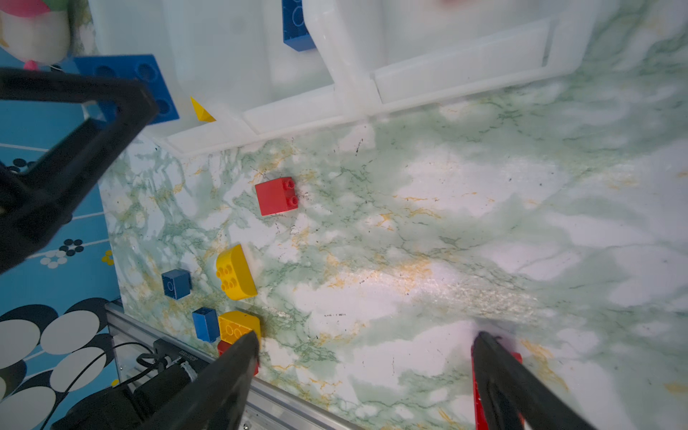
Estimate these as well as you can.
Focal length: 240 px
which is deeper the blue brick at <206, 323> or the red lego at <278, 199>
Answer in a sentence.
As for the blue brick at <206, 323> and the red lego at <278, 199>, the farther away is the blue brick.
Judging from the image, how far is the yellow brick at <233, 272> from the red lego at <278, 199>? Roughly is fine. Answer in a sentence.
The distance of the yellow brick at <233, 272> from the red lego at <278, 199> is about 5 inches.
Is the yellow brick at <233, 272>'s width under 3.4 inches? True or false?
True
Need the yellow brick at <233, 272>'s length. Roughly is fine. Answer in a sentence.
Taking its longest dimension, the yellow brick at <233, 272> measures about 2 inches.
Does the red lego at <278, 199> measure less than 1 inch from side to side? True or false?
False
Camera distance of the yellow brick at <233, 272>? Roughly is fine. Answer in a sentence.
Relative to the camera, the yellow brick at <233, 272> sits at a depth of 11 inches.
